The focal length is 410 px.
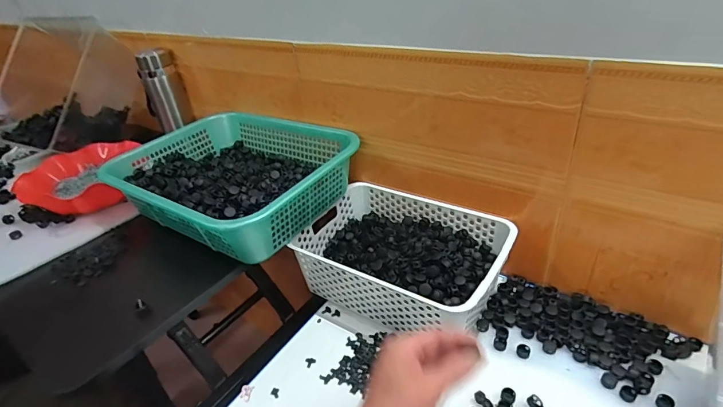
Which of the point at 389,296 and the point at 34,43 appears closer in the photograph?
the point at 389,296

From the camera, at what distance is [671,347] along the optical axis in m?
0.538

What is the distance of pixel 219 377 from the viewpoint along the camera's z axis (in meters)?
0.702

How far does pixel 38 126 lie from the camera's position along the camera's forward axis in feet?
3.186

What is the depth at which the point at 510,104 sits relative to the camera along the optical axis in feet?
1.760

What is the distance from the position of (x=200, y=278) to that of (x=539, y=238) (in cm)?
50.5

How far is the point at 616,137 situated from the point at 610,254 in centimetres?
17.1

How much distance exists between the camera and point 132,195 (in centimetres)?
66.8

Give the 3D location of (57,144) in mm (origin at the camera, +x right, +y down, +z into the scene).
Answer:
(-647, -126, 877)

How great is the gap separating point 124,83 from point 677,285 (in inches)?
55.11

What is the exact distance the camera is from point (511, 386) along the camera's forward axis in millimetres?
510

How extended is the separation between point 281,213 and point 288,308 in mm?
305

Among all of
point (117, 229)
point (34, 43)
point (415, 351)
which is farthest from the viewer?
point (34, 43)

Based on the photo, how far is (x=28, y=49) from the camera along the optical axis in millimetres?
1217

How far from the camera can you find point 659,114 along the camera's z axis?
448mm

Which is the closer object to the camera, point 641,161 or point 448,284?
point 641,161

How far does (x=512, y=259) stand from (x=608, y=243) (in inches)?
6.85

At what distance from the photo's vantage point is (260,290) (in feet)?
2.595

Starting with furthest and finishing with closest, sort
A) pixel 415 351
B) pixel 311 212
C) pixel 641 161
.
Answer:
pixel 311 212 > pixel 641 161 > pixel 415 351

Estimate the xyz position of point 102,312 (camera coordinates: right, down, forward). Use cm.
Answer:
(-34.6, 14.6, 55.0)

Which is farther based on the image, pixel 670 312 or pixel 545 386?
pixel 670 312

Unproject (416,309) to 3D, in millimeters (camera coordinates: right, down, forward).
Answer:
(72, 140, 540)

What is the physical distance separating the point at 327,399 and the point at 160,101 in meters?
0.720
